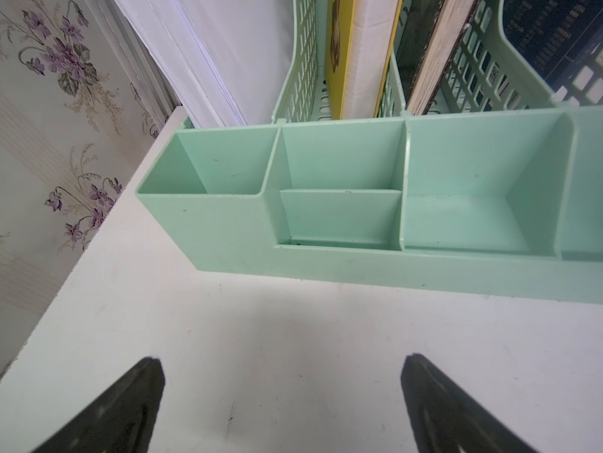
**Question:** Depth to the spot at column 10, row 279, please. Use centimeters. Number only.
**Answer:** 25.1

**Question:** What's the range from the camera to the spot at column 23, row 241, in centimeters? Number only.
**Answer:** 26.1

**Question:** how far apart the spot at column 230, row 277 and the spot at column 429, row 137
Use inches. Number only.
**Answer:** 7.0

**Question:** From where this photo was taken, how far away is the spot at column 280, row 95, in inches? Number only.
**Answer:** 8.5

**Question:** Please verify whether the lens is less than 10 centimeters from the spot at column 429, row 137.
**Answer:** No.

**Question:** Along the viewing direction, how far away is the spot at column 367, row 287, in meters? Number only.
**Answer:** 0.194

